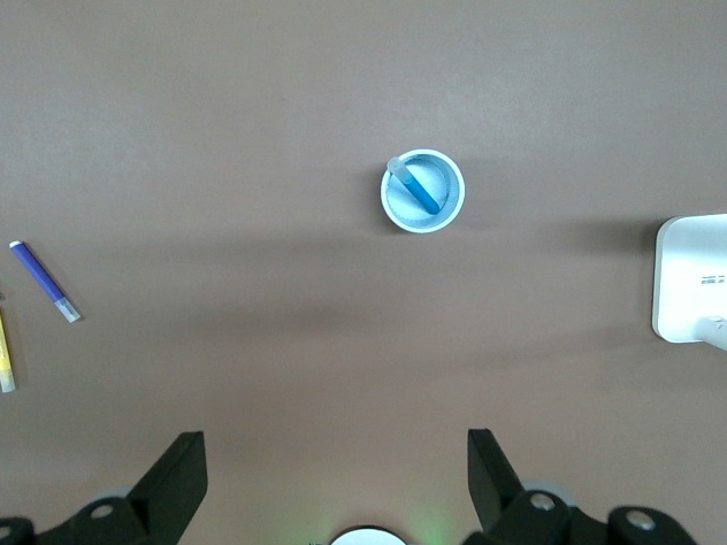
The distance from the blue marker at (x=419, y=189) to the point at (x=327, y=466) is 0.43 m.
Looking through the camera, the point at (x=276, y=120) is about 0.56 m away.
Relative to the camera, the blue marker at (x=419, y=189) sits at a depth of 0.51 m.
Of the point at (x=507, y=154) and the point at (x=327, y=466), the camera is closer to the point at (x=507, y=154).
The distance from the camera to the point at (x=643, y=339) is 0.60 m.
